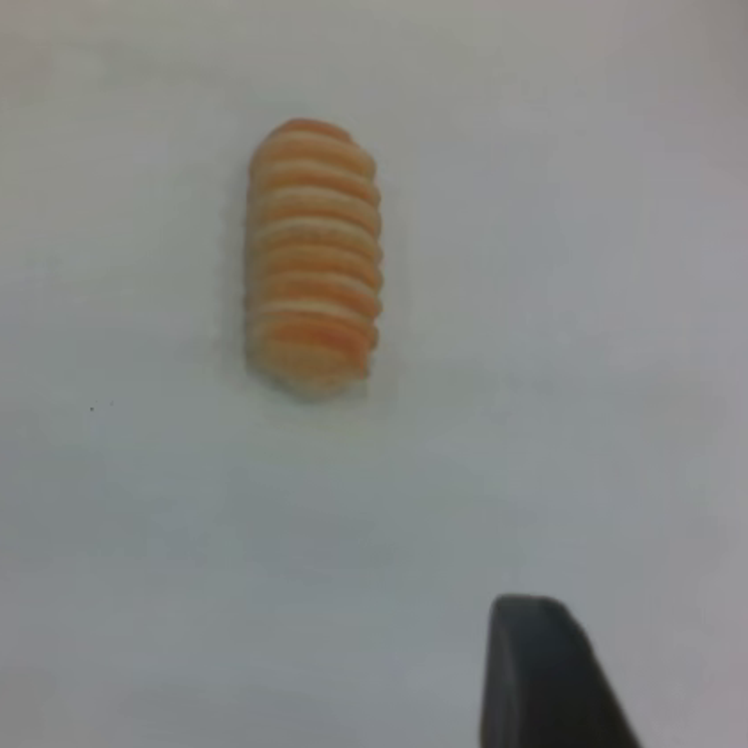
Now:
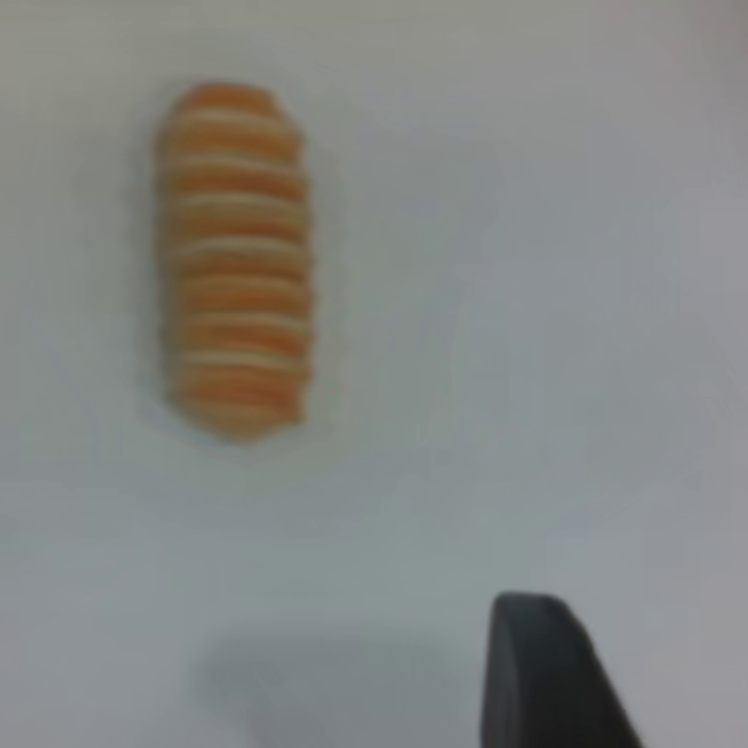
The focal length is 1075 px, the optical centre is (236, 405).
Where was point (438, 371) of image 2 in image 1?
[495, 361]
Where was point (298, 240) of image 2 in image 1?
[369, 230]
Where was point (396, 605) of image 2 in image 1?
[455, 551]
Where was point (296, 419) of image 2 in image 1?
[364, 370]
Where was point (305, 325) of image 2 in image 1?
[373, 294]
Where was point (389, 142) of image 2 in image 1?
[449, 186]
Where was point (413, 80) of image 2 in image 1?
[471, 144]
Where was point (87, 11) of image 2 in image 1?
[198, 84]
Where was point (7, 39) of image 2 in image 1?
[131, 100]
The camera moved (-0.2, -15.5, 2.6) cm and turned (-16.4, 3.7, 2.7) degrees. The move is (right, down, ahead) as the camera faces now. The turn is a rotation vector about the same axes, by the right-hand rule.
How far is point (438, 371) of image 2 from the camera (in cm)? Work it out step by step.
In image 1: (495, 361)
Lens distortion: small
Without the rotation = (495, 361) rotated by (16.4, -3.7, -2.7) degrees = (425, 32)
Disparity in y = 32 - 371 = -339 px
Pixels from centre = 32 - 405 = -373 px
Depth = (focal length * move down - pixels from centre * move ahead) / disparity = (1075 * (-15.5) - (-373) * 2.6) / (-339) = (-16662.5 - (-969.8)) / (-339) = -15692.7 / (-339) = 46.3 cm
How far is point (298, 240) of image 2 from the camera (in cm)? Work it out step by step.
In image 1: (369, 230)
Lens distortion: small
Without the rotation = (369, 230) rotated by (16.4, -3.7, -2.7) degrees = (291, -114)
Disparity in y = -114 - 240 = -354 px
Pixels from centre = -114 - 405 = -519 px
Depth = (focal length * move down - pixels from centre * move ahead) / disparity = (1075 * (-15.5) - (-519) * 2.6) / (-354) = (-16662.5 - (-1349.4)) / (-354) = -15313.1 / (-354) = 43.3 cm
